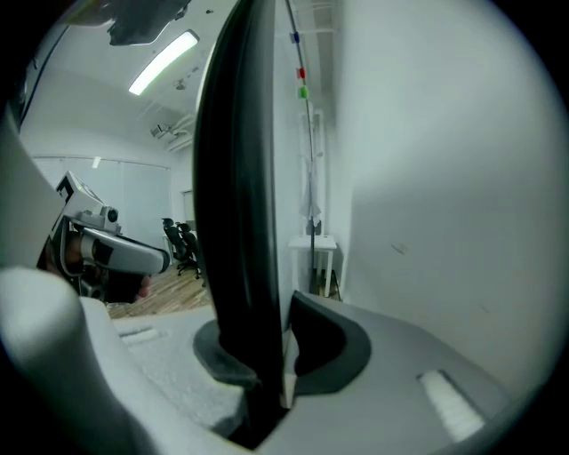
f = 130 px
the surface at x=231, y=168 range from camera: 4 cm
